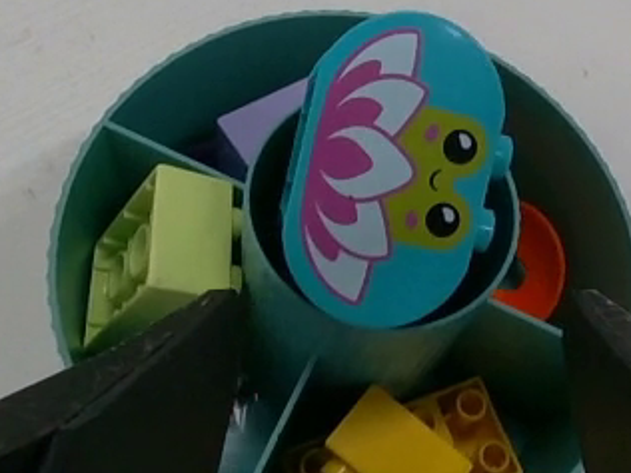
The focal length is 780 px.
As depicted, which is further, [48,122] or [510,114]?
[48,122]

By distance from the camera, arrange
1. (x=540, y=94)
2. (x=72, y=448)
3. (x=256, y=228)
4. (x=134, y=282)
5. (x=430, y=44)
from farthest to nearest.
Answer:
(x=540, y=94)
(x=134, y=282)
(x=256, y=228)
(x=430, y=44)
(x=72, y=448)

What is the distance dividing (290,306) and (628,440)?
84mm

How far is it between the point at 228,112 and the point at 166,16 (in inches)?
4.68

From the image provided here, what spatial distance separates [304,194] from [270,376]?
65 mm

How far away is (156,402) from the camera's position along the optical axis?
4.36 inches

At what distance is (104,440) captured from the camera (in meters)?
0.09

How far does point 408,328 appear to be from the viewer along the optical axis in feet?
0.53

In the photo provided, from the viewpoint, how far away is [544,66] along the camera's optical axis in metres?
0.35

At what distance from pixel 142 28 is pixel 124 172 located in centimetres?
13.9

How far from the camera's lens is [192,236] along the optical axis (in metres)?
0.18

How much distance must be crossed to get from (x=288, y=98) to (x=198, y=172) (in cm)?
3.6

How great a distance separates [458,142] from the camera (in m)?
0.15

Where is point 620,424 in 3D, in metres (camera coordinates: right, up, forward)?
(0.041, -0.025, 0.101)

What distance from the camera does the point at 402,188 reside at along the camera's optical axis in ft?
0.49

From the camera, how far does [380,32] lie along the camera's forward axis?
147mm

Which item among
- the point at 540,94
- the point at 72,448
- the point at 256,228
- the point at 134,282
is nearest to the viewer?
the point at 72,448

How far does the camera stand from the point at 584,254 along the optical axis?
22.6 centimetres

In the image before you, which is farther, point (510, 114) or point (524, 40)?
point (524, 40)

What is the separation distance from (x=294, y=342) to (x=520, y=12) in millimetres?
243

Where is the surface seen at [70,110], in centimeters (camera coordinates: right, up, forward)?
(-9.2, 4.8, 31.2)

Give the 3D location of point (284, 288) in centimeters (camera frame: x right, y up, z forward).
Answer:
(-0.6, -1.1, 16.5)

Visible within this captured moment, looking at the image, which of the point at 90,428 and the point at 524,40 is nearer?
the point at 90,428
